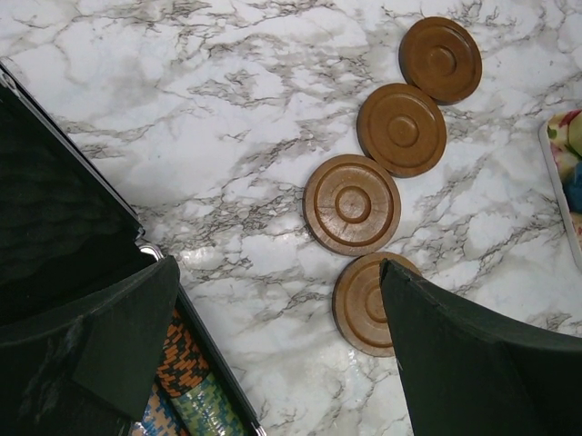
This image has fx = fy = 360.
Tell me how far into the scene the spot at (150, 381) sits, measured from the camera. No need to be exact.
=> 12 cm
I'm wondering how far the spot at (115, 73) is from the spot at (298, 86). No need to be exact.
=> 19 cm
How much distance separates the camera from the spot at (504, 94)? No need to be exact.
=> 46 cm
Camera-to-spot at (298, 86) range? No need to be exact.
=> 39 cm
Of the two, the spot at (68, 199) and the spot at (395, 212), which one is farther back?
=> the spot at (395, 212)
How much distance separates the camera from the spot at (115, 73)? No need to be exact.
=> 35 cm
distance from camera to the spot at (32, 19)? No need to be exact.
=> 34 cm
